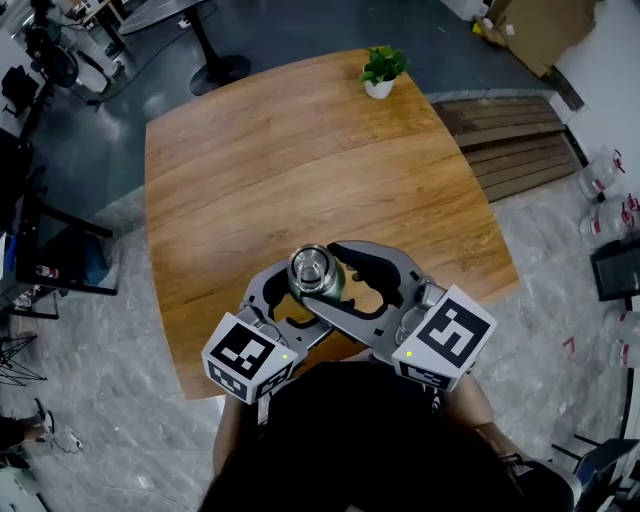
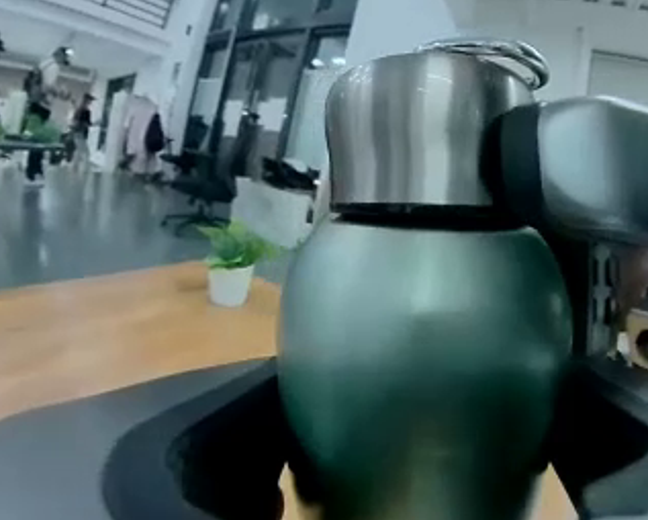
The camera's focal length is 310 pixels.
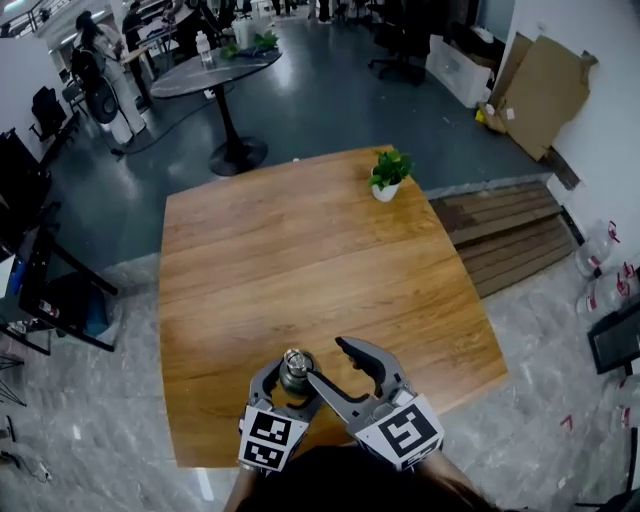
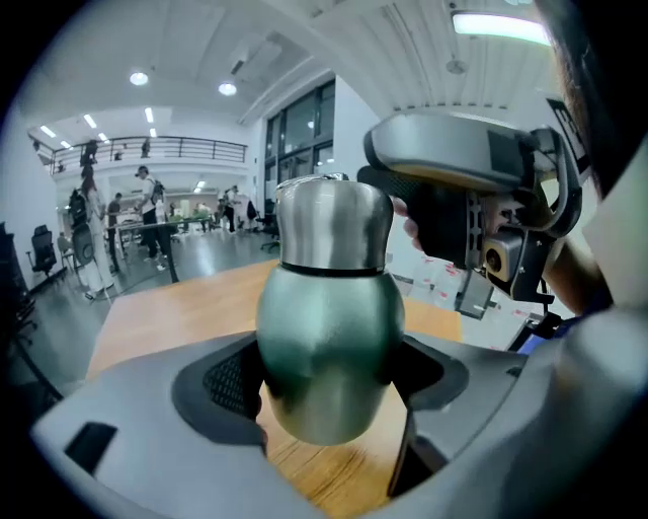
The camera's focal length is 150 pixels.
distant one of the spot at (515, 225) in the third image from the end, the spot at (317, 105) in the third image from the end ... spot at (317, 105) in the third image from the end
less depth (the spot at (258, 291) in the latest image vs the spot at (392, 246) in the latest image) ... spot at (258, 291) in the latest image
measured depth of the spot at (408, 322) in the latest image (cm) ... 29
